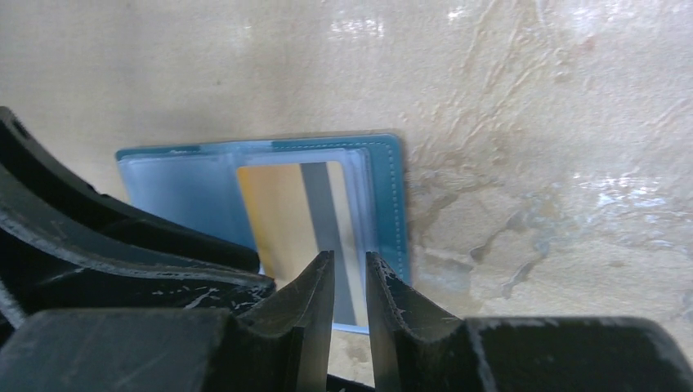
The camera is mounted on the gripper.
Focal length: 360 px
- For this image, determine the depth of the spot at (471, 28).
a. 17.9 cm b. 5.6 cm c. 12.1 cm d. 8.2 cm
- c
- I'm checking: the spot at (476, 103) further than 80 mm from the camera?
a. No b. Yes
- b
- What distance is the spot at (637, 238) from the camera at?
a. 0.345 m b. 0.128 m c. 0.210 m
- b
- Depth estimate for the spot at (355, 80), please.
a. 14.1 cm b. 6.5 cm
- a
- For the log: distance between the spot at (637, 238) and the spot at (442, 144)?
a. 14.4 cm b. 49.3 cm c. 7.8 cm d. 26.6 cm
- c
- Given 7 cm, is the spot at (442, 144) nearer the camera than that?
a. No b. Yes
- a
